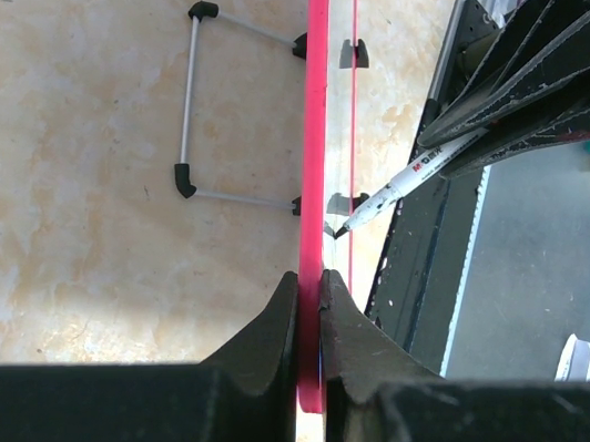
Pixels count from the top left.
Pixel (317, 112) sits 6 inches from the camera.
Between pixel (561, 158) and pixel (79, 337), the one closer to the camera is pixel (79, 337).
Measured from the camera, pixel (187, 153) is 14 inches away.
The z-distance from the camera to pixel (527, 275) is 25 inches.
